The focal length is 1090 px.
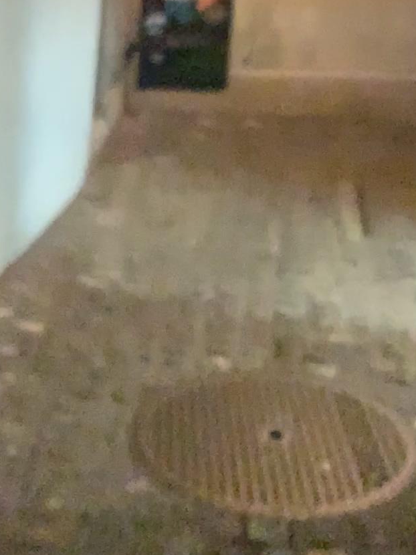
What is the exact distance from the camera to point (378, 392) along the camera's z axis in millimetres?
2971

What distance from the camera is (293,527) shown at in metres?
2.32

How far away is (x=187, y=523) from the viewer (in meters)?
2.33

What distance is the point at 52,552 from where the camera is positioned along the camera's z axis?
7.17ft

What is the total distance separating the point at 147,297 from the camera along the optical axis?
11.5ft

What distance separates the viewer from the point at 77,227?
162 inches

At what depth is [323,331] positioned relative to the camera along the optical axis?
3.35 metres

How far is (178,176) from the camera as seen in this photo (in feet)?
16.1

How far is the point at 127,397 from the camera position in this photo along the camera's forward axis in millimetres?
2867
